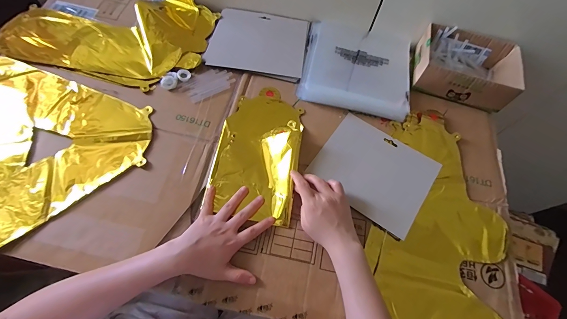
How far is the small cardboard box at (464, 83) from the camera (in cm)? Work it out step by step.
Edge pixels: (413, 55), (524, 82)
Actual span ~ 23.3 cm
Span in the image = sqrt((524 - 413)**2 + (82 - 55)**2) = 114 px
Focal length ~ 290 px
Depth = focal length * actual span / span in the image = 290 * 23.3 / 114 = 59.3 cm
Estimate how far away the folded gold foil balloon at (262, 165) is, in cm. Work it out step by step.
Edge pixels: (272, 88), (252, 220)
Actual span ~ 23.6 cm
Span in the image = sqrt((272 - 252)**2 + (220 - 88)**2) = 134 px
Depth = focal length * actual span / span in the image = 290 * 23.6 / 134 = 51.1 cm
